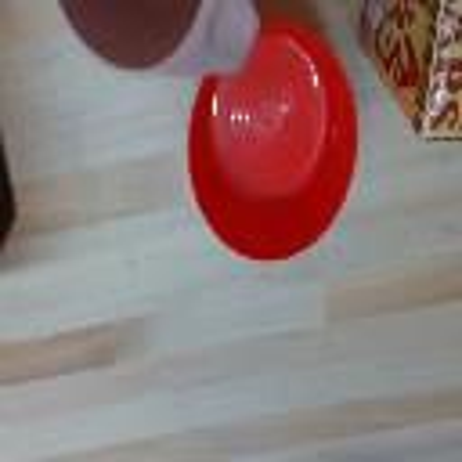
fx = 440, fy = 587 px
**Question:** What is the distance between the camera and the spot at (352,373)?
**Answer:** roughly 40.2 centimetres

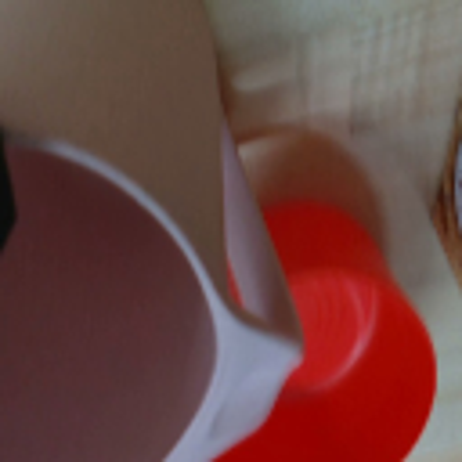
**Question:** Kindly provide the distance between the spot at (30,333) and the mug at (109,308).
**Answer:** roughly 2.3 centimetres

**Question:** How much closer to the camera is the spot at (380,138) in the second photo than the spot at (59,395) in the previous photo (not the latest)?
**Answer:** 22.5 centimetres

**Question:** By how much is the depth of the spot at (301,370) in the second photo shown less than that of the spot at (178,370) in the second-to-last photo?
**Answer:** 16.2 centimetres

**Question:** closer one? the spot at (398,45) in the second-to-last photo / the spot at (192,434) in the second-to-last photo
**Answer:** the spot at (398,45) in the second-to-last photo

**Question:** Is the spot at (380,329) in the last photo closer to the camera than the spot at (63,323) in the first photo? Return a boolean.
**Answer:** true

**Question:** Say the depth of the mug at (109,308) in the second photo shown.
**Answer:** roughly 13.7 centimetres

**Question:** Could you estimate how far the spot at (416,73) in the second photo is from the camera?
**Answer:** roughly 17.2 centimetres

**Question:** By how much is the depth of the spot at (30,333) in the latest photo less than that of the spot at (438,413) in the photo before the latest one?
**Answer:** 28.5 centimetres

